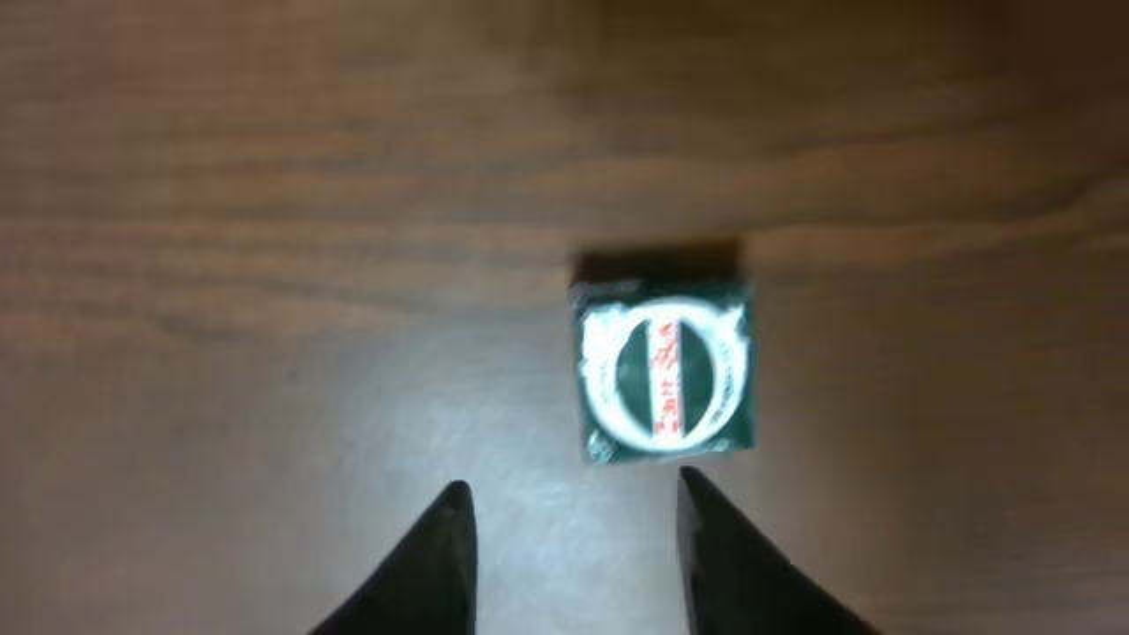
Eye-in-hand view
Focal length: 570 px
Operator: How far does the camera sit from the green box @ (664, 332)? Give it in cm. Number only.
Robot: 19.5
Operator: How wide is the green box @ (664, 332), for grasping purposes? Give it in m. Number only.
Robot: 0.061
